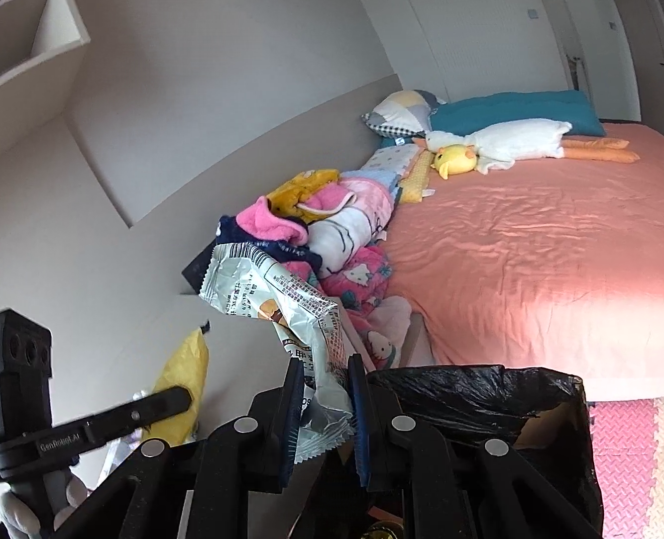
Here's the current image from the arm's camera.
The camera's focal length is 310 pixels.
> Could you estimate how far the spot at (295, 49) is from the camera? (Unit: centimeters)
116.6 cm
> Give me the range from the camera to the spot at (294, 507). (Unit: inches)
13.1 in
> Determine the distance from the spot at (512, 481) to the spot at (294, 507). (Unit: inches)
16.2 in
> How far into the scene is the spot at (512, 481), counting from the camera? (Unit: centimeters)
5.0 cm
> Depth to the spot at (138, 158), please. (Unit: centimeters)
62.9 cm
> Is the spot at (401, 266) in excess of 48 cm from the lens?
yes
